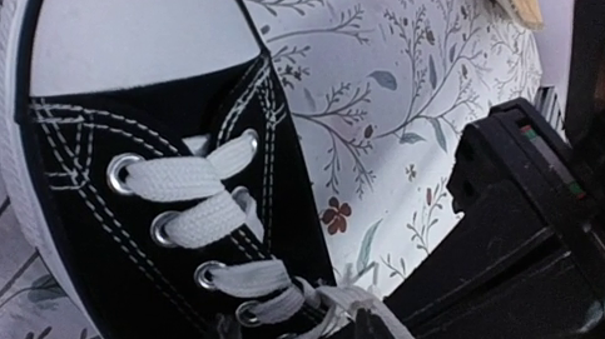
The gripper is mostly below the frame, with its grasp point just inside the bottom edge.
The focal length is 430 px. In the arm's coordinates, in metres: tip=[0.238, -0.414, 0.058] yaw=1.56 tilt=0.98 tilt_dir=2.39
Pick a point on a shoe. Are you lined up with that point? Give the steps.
Shoe: pixel (154, 172)
Where the gripper would land, going straight down: (264, 323)
Gap right in the image ≈ -0.032 m
Gap up in the image ≈ 0.038 m
Image right, in the arm's axes = (cos(yaw), sin(yaw)) = (cos(1.56), sin(1.56)) = (0.011, 1.000)
Image up, in the arm's axes = (-sin(yaw), cos(yaw)) = (-1.000, 0.011)
Move = gap right × image right + gap up × image up = -0.032 × (0.011, 1.000) + 0.038 × (-1.000, 0.011) = (-0.038, -0.032) m
New position = tip + move = (0.238, -0.414) + (-0.038, -0.032) = (0.200, -0.446) m
Length of the move = √((-0.038)² + (-0.032)²) = 0.050 m
Lined up (within 0.02 m)? 0.050 ≥ 0.02, so no
